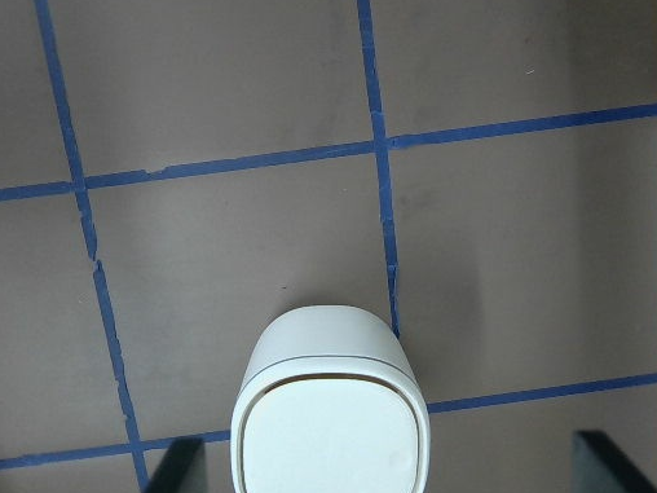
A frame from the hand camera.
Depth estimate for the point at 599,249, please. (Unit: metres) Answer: 0.497 metres
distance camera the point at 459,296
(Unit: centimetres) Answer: 50.7 centimetres
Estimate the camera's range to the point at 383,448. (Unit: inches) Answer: 15.3 inches
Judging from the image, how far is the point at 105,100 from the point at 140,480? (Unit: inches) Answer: 13.2 inches
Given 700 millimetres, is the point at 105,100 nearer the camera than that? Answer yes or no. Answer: yes
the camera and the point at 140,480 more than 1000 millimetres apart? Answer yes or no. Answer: no
